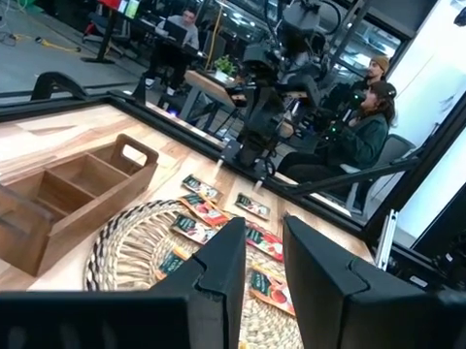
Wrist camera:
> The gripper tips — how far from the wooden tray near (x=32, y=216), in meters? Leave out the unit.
0.234
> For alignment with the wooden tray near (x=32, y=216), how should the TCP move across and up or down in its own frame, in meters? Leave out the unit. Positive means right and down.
(-0.181, 0.064)
